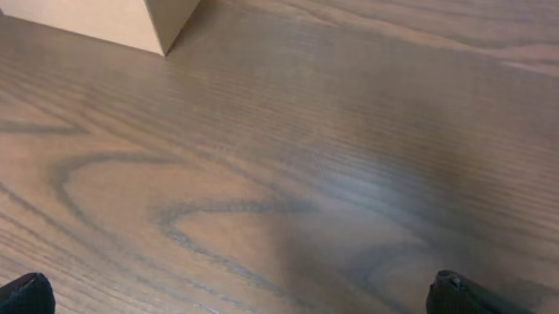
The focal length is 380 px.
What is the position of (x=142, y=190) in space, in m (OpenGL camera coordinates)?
(-0.104, -0.026, -0.282)

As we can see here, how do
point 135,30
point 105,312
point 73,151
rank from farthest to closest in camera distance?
point 135,30
point 73,151
point 105,312

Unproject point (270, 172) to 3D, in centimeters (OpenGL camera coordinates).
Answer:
(-0.8, -1.2, -29.2)

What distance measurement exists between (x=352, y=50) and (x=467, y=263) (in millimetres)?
197

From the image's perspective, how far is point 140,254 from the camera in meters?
0.259

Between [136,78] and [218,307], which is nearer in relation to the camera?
[218,307]

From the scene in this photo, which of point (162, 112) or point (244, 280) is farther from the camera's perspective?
point (162, 112)

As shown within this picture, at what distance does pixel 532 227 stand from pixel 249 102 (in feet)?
0.730

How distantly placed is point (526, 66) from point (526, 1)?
81mm

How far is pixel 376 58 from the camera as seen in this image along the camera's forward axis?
1.144 feet

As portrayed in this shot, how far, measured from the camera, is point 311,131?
311 millimetres

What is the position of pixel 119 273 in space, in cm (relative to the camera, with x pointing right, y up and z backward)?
(-11.0, -8.0, -25.2)

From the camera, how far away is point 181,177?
0.945 ft

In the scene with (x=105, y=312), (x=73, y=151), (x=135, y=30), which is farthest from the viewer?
(x=135, y=30)

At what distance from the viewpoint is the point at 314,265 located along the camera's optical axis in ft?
0.856

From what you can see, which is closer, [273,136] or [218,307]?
[218,307]

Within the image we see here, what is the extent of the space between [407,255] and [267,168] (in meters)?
0.114

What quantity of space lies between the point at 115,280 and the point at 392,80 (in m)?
0.269

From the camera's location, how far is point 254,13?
0.373 m

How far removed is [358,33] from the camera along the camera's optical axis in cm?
36.3

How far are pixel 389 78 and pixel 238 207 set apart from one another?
171 millimetres

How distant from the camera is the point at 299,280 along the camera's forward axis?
0.838 feet

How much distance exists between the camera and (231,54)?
34.8 centimetres
